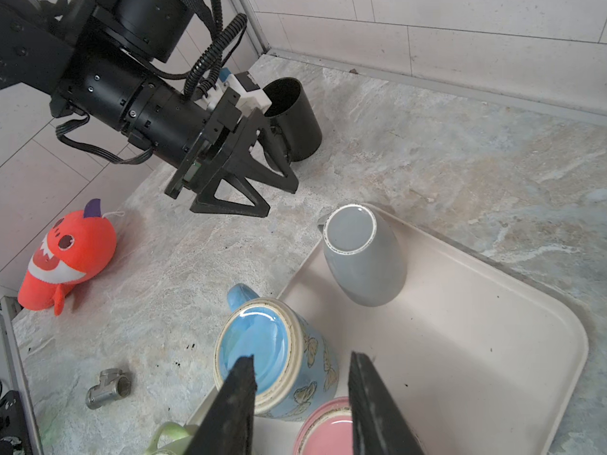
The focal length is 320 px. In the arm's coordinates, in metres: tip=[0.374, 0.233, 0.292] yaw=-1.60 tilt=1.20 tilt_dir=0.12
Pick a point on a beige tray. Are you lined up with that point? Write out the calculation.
Beige tray: pixel (479, 328)
Where the gripper would land, going straight down: (403, 445)
Error right in the image ≈ 0.091 m
Error up in the image ≈ 0.084 m
Image right, in the arm's axes = (cos(yaw), sin(yaw)) = (cos(-1.60), sin(-1.60)) = (-0.029, -1.000)
Image up, in the arm's axes = (-sin(yaw), cos(yaw)) = (1.000, -0.029)
Move = error right × image right + error up × image up = 0.091 × (-0.029, -1.000) + 0.084 × (1.000, -0.029) = (0.081, -0.093) m
Goal = tip + move = (0.374, 0.233) + (0.081, -0.093) = (0.455, 0.140) m
Distance to move = √(0.081² + (-0.093)²) = 0.123 m
Lined up (within 0.02 m)? 0.123 ≥ 0.02, so no
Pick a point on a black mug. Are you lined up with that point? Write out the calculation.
Black mug: pixel (295, 118)
Where the gripper would land, going straight down: (403, 445)
Error right in the image ≈ -0.071 m
Error up in the image ≈ 0.355 m
Image right, in the arm's axes = (cos(yaw), sin(yaw)) = (cos(-1.60), sin(-1.60)) = (-0.029, -1.000)
Image up, in the arm's axes = (-sin(yaw), cos(yaw)) = (1.000, -0.029)
Move = error right × image right + error up × image up = -0.071 × (-0.029, -1.000) + 0.355 × (1.000, -0.029) = (0.357, 0.061) m
Goal = tip + move = (0.374, 0.233) + (0.357, 0.061) = (0.731, 0.294) m
Distance to move = √(0.357² + 0.061²) = 0.362 m
Lined up (within 0.02 m)? 0.362 ≥ 0.02, so no
